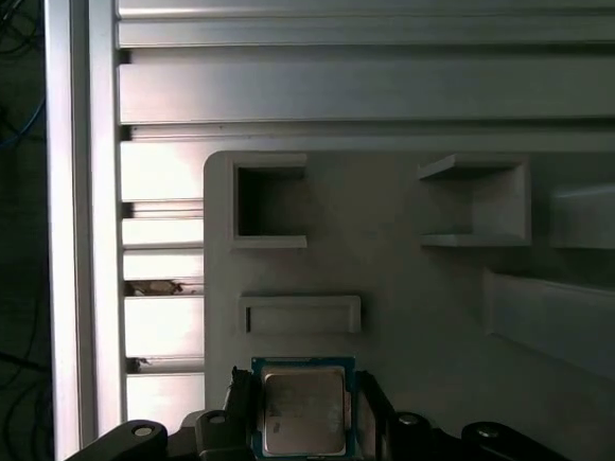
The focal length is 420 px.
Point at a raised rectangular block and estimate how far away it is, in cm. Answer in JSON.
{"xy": [299, 314], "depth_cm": 19.9}
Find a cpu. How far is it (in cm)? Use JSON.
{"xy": [302, 414], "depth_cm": 14.7}
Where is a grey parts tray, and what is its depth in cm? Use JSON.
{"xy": [414, 319], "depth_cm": 21.0}
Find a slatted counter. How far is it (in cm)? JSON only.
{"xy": [361, 74], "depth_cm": 21.7}
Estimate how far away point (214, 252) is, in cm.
20.8
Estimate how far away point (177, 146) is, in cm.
21.4
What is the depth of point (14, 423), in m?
1.050
